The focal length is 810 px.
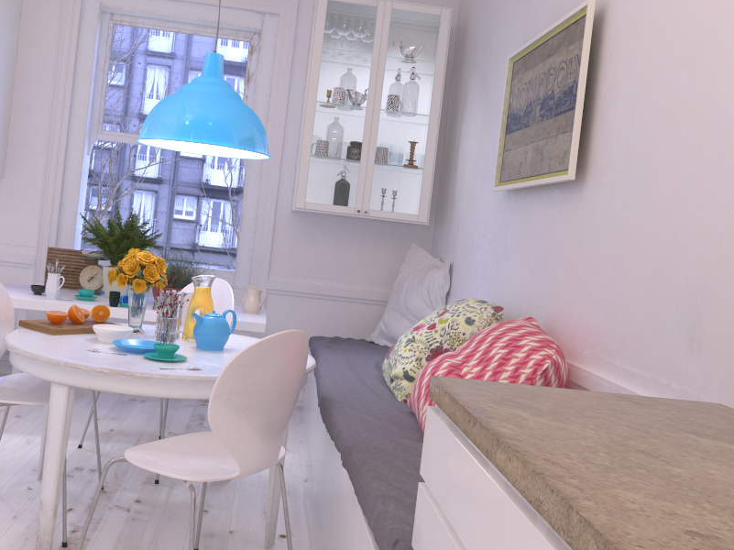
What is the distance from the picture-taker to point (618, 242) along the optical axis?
253 cm

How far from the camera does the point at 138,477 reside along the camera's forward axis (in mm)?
3458

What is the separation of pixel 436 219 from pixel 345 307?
825mm

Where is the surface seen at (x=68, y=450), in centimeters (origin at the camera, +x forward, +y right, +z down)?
(371, -137, 80)

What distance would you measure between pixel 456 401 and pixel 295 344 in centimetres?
85

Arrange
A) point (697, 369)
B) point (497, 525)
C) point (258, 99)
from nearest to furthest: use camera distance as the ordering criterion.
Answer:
point (497, 525)
point (697, 369)
point (258, 99)

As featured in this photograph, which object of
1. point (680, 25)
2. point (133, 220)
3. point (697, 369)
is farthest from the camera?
point (133, 220)

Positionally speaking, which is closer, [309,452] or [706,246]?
[706,246]

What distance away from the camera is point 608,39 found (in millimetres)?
2768

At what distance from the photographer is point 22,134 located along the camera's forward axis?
497cm

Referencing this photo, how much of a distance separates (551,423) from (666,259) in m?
1.01

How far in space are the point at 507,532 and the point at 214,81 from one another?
102 inches

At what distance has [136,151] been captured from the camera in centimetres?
829

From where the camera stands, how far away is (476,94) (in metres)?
4.54

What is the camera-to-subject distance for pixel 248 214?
5.20 meters

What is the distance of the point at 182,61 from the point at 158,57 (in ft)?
0.51

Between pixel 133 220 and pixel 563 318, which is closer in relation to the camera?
pixel 563 318

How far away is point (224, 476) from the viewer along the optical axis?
2.22 meters

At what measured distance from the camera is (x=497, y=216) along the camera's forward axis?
12.8ft

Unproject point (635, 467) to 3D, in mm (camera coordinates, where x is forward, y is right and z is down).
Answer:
(1160, 375, 268)

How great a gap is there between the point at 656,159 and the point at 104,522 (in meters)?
2.23

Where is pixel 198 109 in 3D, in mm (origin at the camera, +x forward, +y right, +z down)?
(3165, -665, -652)

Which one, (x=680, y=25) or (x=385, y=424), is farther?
(x=385, y=424)
